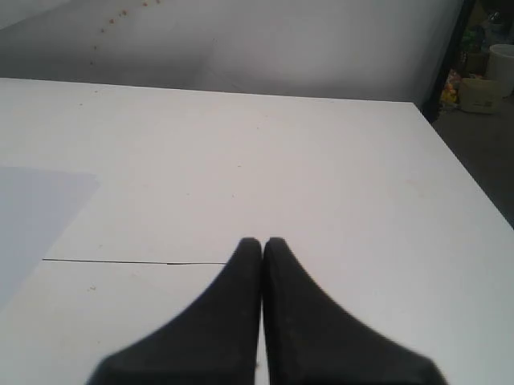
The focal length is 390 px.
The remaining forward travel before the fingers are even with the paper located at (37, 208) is 259 millimeters.
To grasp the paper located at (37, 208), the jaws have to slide left.
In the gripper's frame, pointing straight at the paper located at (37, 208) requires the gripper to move down.
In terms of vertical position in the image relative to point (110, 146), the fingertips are further down.
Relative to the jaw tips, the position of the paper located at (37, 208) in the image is higher.
